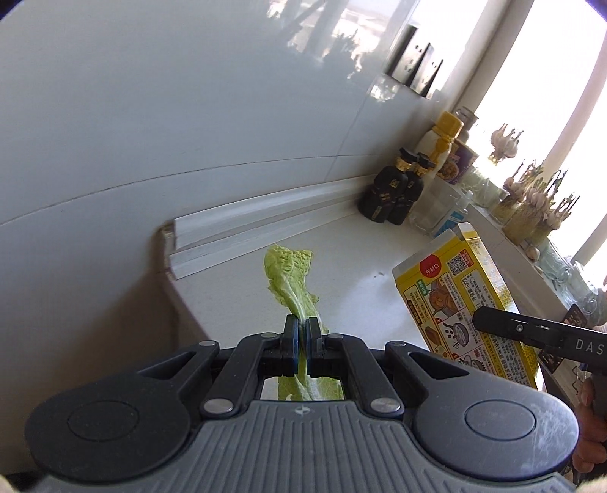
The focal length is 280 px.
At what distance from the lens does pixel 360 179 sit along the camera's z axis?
48.1 centimetres

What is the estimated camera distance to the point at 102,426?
3.8 centimetres

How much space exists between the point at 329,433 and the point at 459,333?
0.19 m

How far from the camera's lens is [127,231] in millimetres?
207

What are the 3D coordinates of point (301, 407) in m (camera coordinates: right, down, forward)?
(0.000, 0.034, 0.054)

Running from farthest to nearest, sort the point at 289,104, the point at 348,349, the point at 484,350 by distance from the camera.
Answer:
1. the point at 289,104
2. the point at 484,350
3. the point at 348,349

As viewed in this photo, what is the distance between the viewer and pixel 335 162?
38.9 centimetres

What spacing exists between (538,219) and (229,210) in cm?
62.4

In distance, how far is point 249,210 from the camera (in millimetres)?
308

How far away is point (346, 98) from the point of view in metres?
0.29

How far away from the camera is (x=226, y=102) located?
7.60 inches

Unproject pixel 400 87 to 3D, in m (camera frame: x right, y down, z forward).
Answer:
(0.152, -0.253, 0.349)

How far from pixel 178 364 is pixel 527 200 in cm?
68.5

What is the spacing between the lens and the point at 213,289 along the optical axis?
0.28m

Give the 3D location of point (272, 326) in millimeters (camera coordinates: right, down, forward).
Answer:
(-29, 75, 272)

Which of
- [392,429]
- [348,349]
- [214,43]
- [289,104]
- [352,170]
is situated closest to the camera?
[392,429]

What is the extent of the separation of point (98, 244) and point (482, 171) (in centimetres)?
71.6

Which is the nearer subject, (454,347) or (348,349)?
(348,349)

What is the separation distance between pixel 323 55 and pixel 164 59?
15.4cm

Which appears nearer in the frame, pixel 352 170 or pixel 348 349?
pixel 348 349

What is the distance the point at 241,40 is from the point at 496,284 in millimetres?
272

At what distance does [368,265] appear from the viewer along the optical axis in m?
0.41

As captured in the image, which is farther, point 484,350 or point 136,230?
point 136,230
